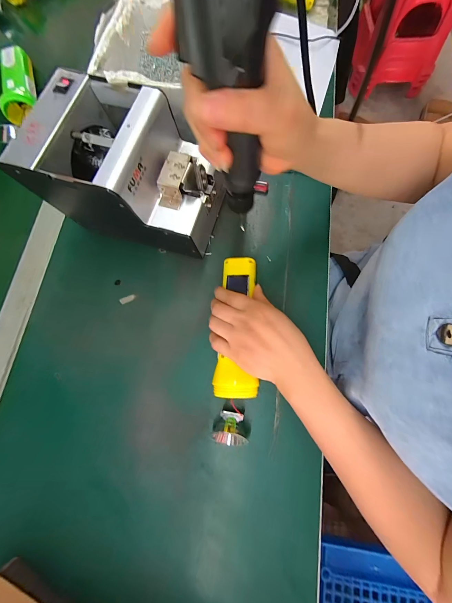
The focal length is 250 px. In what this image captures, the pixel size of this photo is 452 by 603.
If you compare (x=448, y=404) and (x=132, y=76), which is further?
(x=132, y=76)

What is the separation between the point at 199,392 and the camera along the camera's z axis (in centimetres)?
32.4

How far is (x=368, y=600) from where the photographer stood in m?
0.438

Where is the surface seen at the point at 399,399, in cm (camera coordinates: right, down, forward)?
(13.0, 7.0, 18.6)

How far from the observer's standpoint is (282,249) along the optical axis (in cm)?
36.3

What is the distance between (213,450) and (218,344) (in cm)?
12.9

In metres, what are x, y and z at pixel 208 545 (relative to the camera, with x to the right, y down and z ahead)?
(-0.016, 0.252, 0.302)

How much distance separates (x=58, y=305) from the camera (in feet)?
1.148

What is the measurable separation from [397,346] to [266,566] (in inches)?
10.71

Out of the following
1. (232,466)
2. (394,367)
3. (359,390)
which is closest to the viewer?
(394,367)

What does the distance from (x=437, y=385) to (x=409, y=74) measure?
169.6cm

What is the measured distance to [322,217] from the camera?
0.353 m

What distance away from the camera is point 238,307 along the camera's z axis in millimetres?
280

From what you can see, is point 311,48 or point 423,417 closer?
point 423,417

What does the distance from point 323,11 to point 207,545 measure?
85.6cm

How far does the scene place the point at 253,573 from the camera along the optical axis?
0.974 feet

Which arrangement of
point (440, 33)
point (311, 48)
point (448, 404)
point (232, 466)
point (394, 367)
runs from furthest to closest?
point (440, 33), point (311, 48), point (232, 466), point (394, 367), point (448, 404)

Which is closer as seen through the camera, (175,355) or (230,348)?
(230,348)

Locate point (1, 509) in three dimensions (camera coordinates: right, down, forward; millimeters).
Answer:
(-233, 213, 315)

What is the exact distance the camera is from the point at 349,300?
333 millimetres

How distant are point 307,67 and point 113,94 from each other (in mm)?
202

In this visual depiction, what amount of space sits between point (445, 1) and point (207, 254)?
1.583 metres

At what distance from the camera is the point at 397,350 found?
7.62 inches
